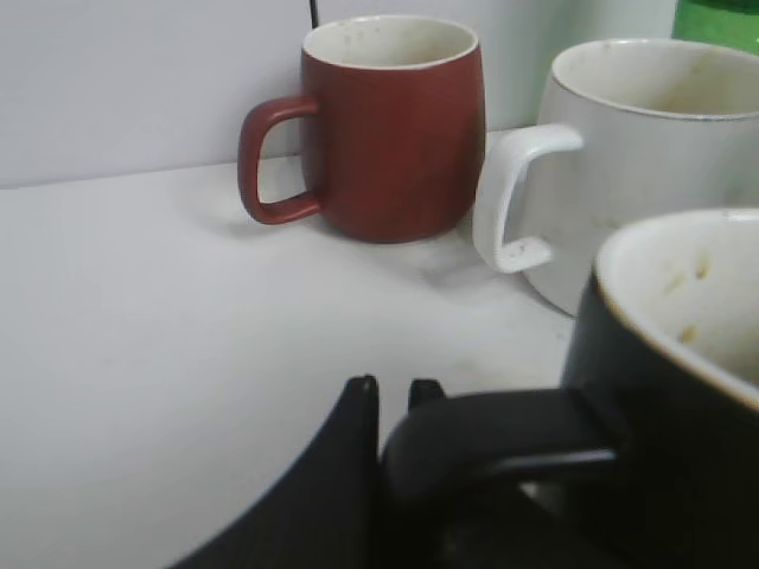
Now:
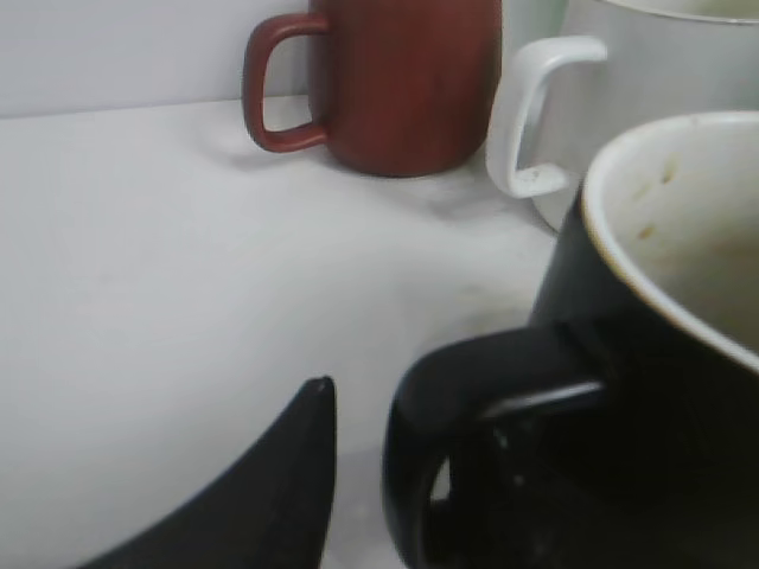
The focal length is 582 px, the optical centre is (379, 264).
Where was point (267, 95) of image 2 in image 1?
[263, 160]
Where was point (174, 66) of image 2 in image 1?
[171, 135]
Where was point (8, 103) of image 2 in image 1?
[9, 175]
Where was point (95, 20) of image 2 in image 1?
[93, 95]
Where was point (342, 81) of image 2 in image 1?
[334, 157]
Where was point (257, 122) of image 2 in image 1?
[253, 197]
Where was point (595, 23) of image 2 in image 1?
[572, 113]
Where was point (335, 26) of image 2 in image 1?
[324, 109]
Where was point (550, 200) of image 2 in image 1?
[541, 274]
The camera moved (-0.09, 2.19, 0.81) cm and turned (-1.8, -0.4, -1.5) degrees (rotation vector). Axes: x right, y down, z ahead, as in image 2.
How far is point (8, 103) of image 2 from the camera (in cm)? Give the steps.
Match in image 1: (9, 175)
Lens distortion: small
Without the rotation = (9, 175) rotated by (1.8, 0.4, 1.5) degrees = (15, 147)
Disparity in y = 147 - 103 = 44 px
Pixels from centre = 147 - 264 = -117 px
Depth = (focal length · move down - pixels from centre · move ahead) / disparity = (582 · 2.19 - (-117) · 0.81) / 44 = (1274.58 - (-94.77)) / 44 = 1369.35 / 44 = 31.1 cm
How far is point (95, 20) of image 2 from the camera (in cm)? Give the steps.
Match in image 1: (93, 95)
Lens distortion: small
Without the rotation = (93, 95) rotated by (1.8, 0.4, 1.5) degrees = (100, 68)
Disparity in y = 68 - 20 = 48 px
Pixels from centre = 68 - 264 = -196 px
Depth = (focal length · move down - pixels from centre · move ahead) / disparity = (582 · 2.19 - (-196) · 0.81) / 48 = (1274.58 - (-158.76)) / 48 = 1433.34 / 48 = 29.9 cm
